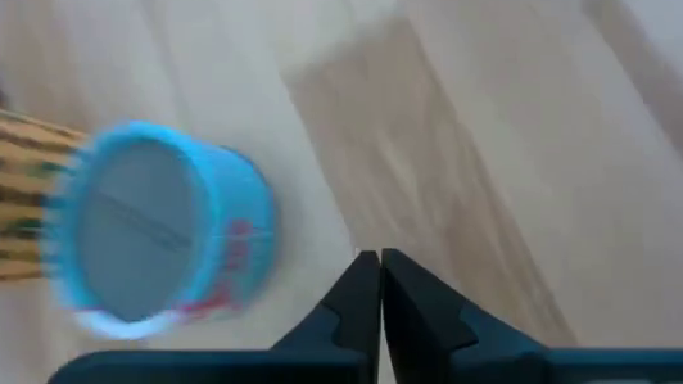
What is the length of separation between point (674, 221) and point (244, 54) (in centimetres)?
14.6

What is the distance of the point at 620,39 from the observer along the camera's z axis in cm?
11.7

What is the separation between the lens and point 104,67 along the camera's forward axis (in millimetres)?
181

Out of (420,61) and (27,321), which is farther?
(27,321)

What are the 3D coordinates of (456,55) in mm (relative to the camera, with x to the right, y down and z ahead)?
(36, -43, 132)

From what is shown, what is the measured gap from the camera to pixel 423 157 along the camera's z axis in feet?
0.43

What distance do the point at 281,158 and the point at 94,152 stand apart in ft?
0.20

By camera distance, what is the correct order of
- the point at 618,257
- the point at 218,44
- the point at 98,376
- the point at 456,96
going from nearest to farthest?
the point at 98,376
the point at 618,257
the point at 456,96
the point at 218,44

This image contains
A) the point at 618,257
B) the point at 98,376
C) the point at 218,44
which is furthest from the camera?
the point at 218,44

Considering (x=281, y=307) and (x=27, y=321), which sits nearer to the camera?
(x=281, y=307)

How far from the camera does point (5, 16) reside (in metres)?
0.20

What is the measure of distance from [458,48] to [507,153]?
37mm

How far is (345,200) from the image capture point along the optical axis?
13.8 cm

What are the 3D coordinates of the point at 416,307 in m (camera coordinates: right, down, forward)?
(0.013, 0.020, 0.073)

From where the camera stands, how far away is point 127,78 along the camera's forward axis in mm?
176

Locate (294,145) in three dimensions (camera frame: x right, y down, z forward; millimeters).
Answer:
(-17, -16, 146)

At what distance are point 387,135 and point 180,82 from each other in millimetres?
89

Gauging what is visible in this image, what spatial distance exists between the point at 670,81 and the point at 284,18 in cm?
12.3

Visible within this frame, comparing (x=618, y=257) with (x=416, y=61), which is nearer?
(x=618, y=257)

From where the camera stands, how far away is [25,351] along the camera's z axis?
0.576ft

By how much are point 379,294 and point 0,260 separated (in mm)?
122

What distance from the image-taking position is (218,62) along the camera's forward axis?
16.2 cm

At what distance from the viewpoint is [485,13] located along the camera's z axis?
0.13 meters
